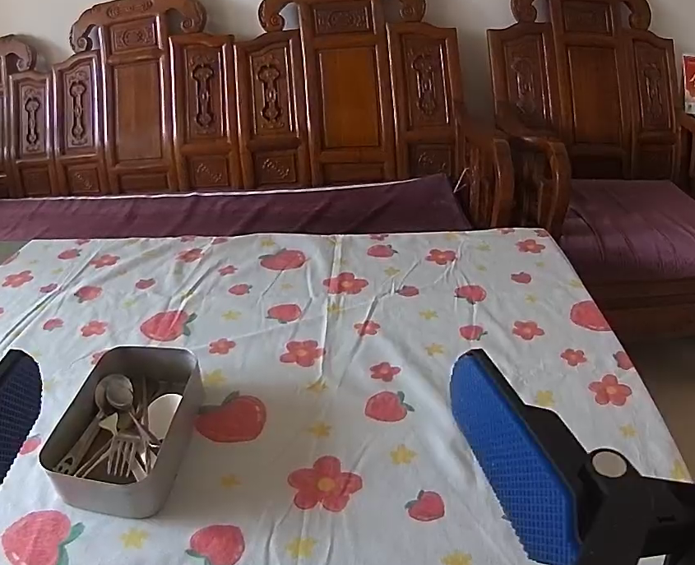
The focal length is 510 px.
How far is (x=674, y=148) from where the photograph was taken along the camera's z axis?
1409 millimetres

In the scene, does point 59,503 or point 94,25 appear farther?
point 94,25

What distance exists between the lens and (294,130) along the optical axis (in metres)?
1.508

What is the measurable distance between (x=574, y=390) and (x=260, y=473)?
368 mm

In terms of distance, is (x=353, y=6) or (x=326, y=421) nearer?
(x=326, y=421)

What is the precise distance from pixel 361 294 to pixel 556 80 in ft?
3.626

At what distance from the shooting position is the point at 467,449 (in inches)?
19.58

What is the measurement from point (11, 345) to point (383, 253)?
63.2 cm

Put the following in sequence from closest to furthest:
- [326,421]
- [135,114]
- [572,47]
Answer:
1. [326,421]
2. [572,47]
3. [135,114]

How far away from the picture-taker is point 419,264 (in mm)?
842

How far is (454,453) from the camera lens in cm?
49.2

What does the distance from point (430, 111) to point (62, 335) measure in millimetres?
1208

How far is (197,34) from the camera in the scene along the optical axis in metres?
1.434

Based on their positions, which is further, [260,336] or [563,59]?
[563,59]

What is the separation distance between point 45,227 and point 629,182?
181.3cm

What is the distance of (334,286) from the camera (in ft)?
2.608

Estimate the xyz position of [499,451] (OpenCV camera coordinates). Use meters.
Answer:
(0.034, 0.037, 0.104)

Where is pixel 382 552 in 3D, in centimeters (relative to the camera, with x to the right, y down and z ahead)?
(4.0, 23.3, 39.6)

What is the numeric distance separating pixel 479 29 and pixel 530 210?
0.678 m

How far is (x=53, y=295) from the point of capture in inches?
30.54

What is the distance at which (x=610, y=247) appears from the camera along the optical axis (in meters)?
1.026

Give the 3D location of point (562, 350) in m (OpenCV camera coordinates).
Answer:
(0.284, 0.094, 0.622)

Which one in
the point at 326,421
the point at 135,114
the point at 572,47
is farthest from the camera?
the point at 135,114
